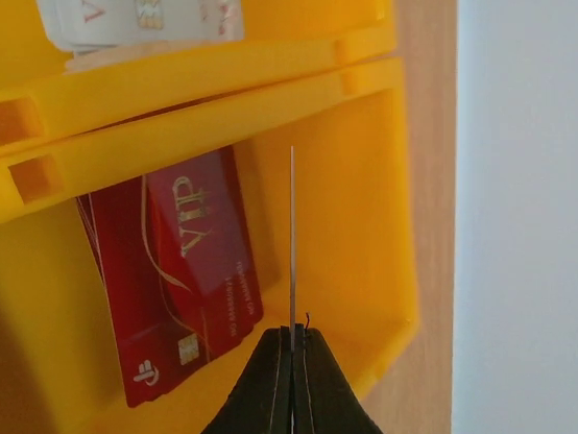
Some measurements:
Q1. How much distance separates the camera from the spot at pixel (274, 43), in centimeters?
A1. That's 10.3 cm.

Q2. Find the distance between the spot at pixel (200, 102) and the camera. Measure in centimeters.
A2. Depth: 9.2 cm.

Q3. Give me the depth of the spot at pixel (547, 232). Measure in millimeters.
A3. I'd say 372 mm.

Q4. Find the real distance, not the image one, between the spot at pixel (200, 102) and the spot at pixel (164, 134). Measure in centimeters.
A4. Just about 1.5 cm.

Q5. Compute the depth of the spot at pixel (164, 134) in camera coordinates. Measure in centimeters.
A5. Its depth is about 8.2 cm.

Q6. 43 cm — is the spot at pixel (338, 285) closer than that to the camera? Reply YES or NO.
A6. YES.

